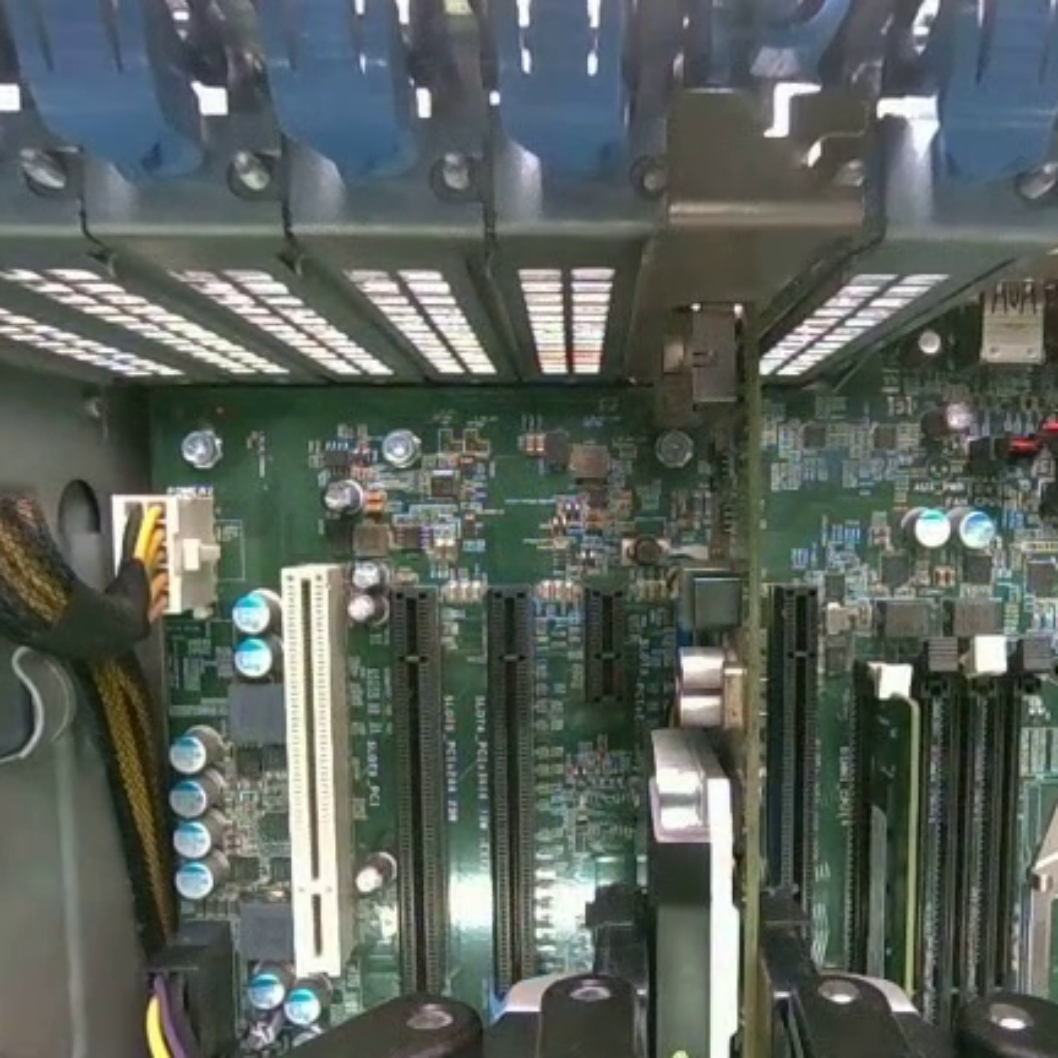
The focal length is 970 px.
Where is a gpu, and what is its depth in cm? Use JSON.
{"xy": [689, 882], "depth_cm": 13.2}
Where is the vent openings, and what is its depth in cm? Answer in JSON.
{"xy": [571, 317], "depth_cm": 14.0}
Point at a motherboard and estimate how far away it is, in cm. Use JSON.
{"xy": [522, 491], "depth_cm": 20.9}
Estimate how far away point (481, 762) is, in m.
0.21
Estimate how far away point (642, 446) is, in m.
0.21
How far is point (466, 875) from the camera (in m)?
0.21
